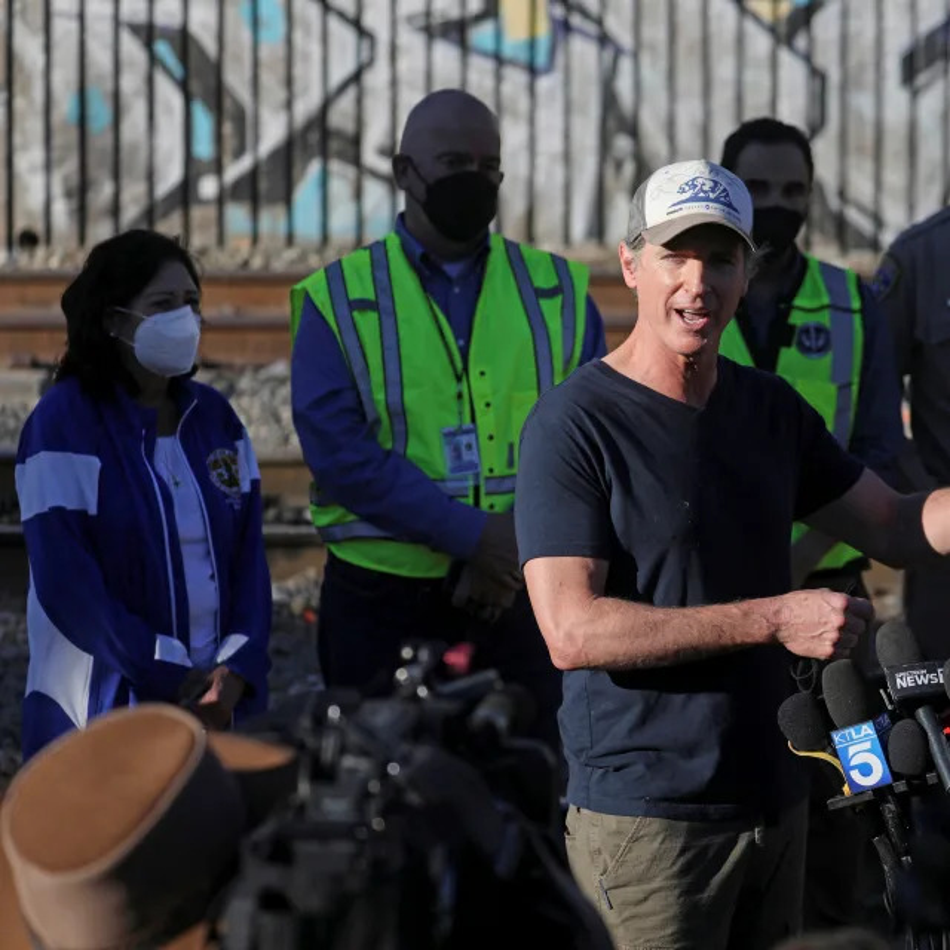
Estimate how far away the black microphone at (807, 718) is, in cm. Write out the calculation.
Edge pixels: (800, 692), (800, 752)
True size across the line of sight ≈ 10.0 cm
Apparent size = 752 − 692 = 60 px
Focal length ≈ 5140 px
Distance from the camera = focal length × true size ÷ apparent size = 5140 × 10.0 ÷ 60 = 856.7 cm
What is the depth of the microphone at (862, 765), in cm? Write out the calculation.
Edge pixels: (856, 661), (886, 871)
True size across the line of sight ≈ 34.6 cm
Apparent size = √((886 − 856)² + (871 − 661)²) = 212 px
Distance from the camera = focal length × true size ÷ apparent size = 5140 × 34.6 ÷ 212 = 838.9 cm
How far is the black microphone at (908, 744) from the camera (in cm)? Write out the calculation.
Edge pixels: (908, 718), (908, 777)
True size across the line of sight ≈ 9.5 cm
Apparent size = 777 − 718 = 59 px
Distance from the camera = focal length × true size ÷ apparent size = 5140 × 9.5 ÷ 59 = 827.6 cm
